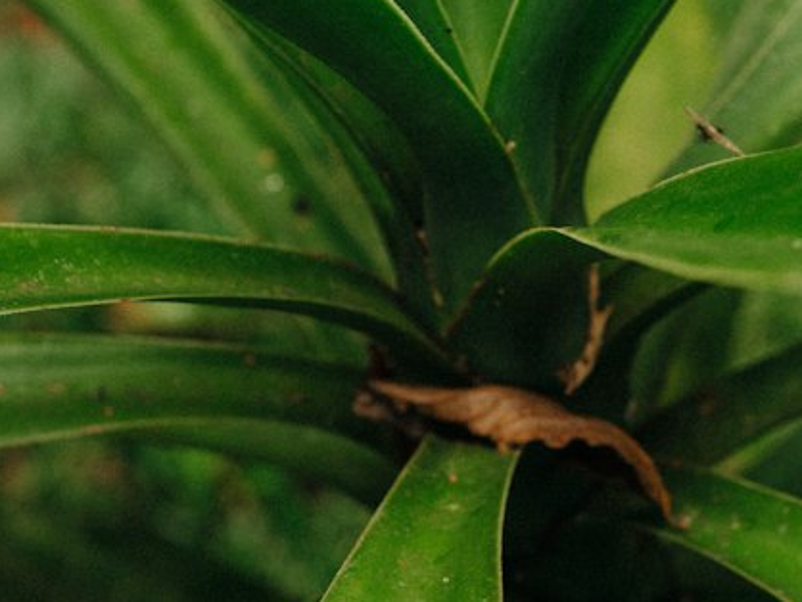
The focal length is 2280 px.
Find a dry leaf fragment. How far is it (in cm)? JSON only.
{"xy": [526, 426], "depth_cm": 58.1}
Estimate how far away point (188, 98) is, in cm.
76.3
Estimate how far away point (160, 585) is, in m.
0.818
